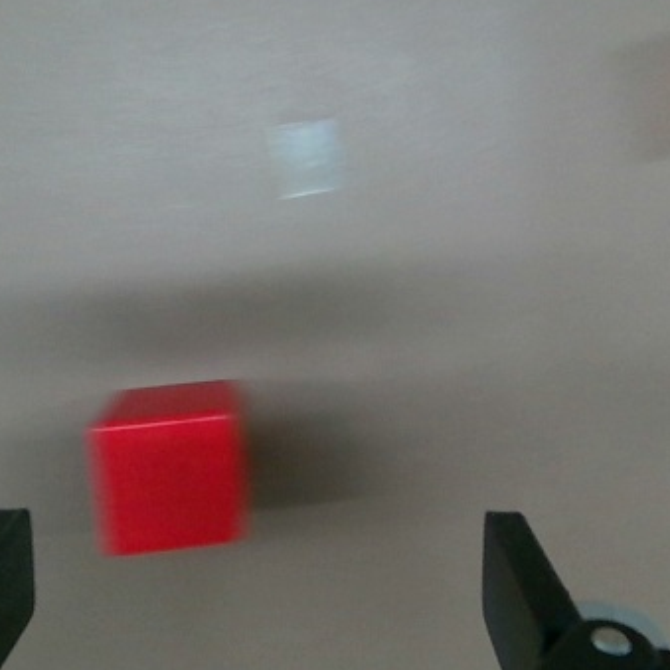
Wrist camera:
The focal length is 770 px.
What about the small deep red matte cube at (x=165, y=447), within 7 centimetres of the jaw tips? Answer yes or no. no
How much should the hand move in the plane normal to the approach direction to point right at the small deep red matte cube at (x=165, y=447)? left by 4.1 centimetres, down by 2.1 centimetres
